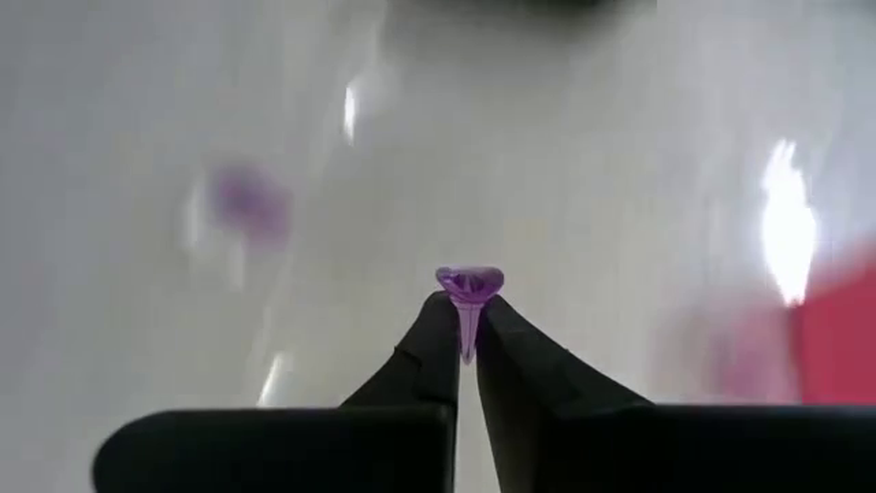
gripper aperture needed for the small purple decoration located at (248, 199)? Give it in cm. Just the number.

3.5

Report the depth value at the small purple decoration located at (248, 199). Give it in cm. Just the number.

21.2

